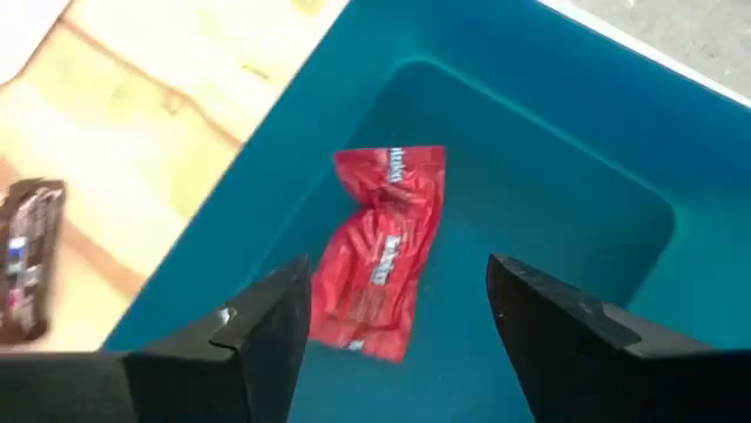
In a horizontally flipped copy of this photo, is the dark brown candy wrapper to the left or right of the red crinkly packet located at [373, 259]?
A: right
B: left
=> A
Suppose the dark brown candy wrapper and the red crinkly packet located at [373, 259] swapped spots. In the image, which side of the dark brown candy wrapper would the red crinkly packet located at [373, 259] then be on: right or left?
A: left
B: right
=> A
